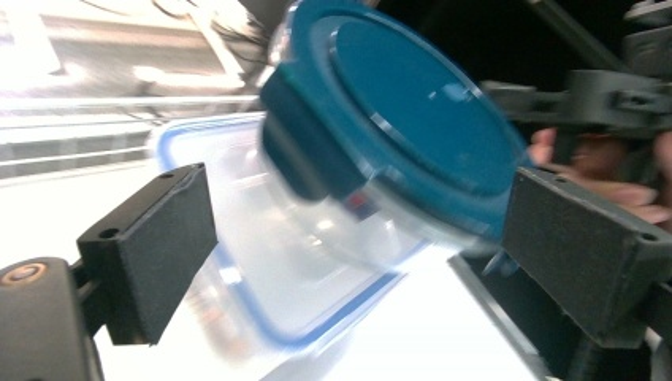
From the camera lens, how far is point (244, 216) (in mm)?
159

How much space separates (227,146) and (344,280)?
89 mm

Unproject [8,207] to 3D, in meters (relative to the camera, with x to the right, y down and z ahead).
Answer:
(-0.329, 0.016, 0.343)

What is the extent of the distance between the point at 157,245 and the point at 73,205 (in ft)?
1.268

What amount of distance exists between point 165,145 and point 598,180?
0.298 m

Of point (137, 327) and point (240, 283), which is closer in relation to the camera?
point (137, 327)

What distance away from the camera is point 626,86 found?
0.178 metres

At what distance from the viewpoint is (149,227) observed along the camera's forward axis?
0.072 m

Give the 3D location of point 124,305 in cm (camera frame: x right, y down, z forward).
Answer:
(-4.2, 2.3, 6.8)

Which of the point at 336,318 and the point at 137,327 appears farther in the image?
the point at 336,318

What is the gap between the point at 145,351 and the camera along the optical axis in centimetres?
32.0

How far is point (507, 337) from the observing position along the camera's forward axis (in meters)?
0.622

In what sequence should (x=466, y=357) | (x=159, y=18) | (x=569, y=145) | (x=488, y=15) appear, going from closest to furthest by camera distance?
(x=569, y=145), (x=466, y=357), (x=159, y=18), (x=488, y=15)

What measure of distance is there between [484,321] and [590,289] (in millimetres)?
622

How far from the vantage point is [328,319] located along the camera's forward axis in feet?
0.487

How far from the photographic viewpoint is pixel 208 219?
97 millimetres

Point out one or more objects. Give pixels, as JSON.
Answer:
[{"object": "lid", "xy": [412, 119]}]

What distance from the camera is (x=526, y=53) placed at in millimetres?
1060
